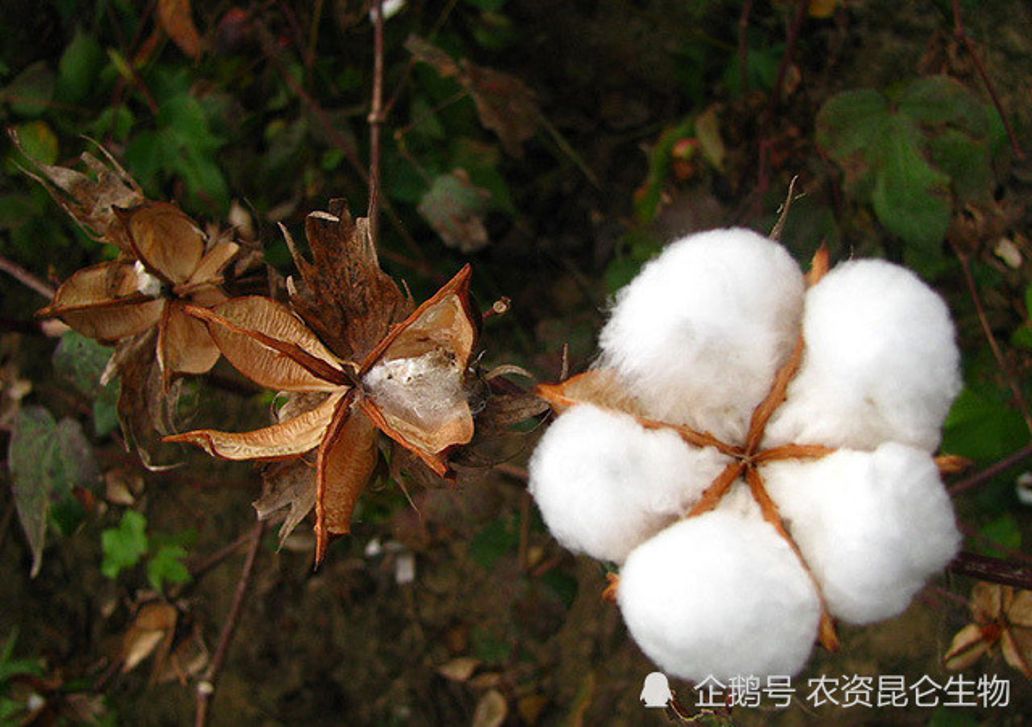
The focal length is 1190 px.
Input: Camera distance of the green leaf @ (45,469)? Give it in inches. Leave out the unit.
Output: 12.0
